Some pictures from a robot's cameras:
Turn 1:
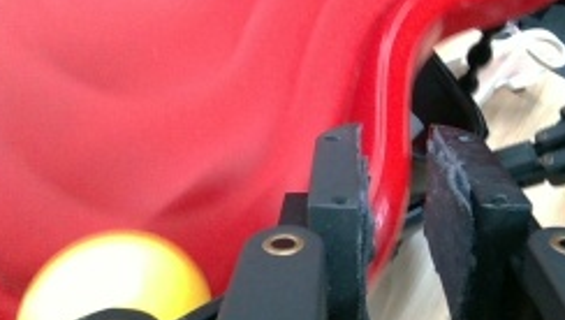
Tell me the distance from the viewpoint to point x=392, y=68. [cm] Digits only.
14.4
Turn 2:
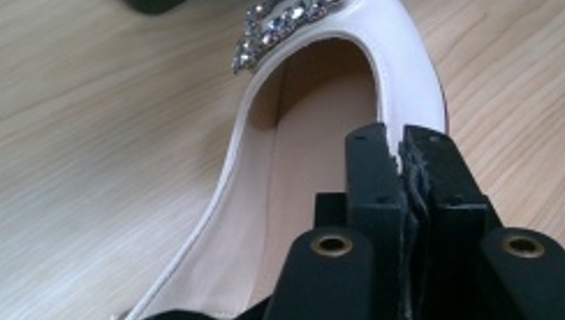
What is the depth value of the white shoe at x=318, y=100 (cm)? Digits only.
18.6
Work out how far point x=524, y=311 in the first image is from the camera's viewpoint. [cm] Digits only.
7.4
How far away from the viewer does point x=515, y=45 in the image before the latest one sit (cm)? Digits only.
47.6
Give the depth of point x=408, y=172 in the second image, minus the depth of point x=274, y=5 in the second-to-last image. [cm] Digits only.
-6.2
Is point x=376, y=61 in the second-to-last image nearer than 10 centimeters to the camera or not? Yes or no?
no
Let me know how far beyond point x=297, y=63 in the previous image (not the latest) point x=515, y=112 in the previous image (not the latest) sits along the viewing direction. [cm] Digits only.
37.6
